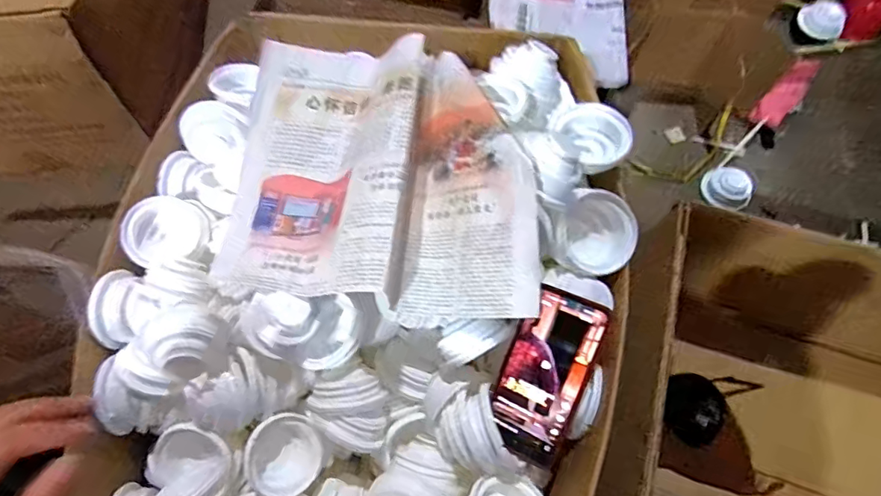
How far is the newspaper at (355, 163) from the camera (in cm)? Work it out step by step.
Edges: (210, 270), (541, 270)
True size ≈ 33.1 cm
Size in pixels = 541 - 210 = 331 px
Focal length ≈ 520 px
Depth = focal length × true size / size in pixels = 520 × 33.1 / 331 = 52.0 cm
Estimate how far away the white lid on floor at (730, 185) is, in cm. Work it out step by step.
Edges: (699, 188), (755, 188)
True size ≈ 10.1 cm
Size in pixels = 755 - 699 = 56 px
Depth = focal length × true size / size in pixels = 520 × 10.1 / 56 = 93.8 cm
